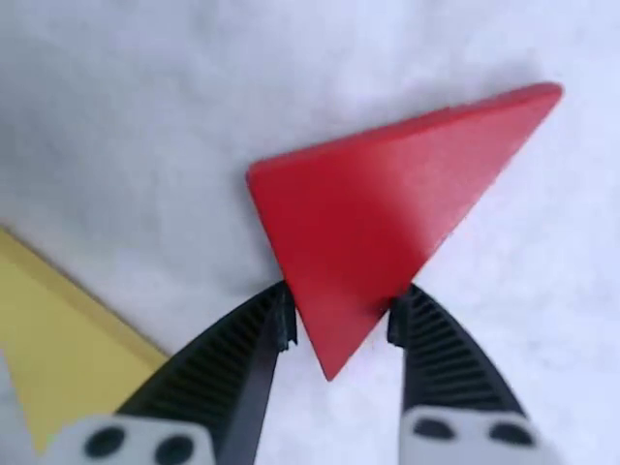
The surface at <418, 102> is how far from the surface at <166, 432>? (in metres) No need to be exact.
0.09 metres
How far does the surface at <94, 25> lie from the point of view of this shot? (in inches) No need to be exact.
4 inches
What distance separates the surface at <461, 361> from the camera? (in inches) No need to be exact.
4 inches
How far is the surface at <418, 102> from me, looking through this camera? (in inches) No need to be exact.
4 inches
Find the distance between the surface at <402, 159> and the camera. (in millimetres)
104 millimetres
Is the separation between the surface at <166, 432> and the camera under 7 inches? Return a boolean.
true
